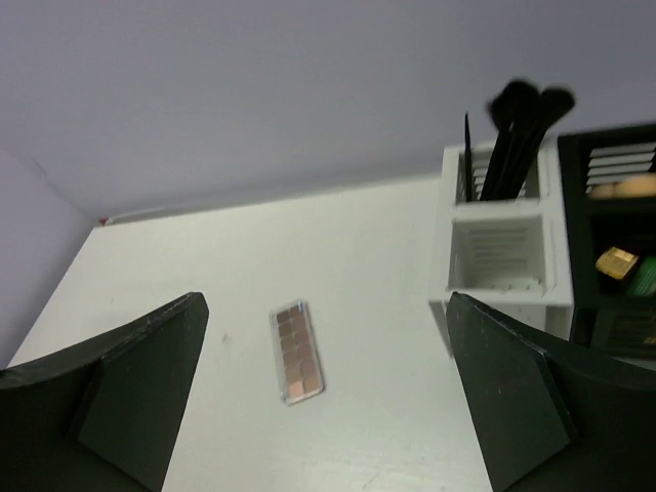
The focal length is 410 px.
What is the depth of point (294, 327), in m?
0.511
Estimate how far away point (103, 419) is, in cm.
8.3
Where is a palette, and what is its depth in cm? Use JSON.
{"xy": [294, 347], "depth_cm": 49.4}
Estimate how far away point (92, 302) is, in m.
0.720
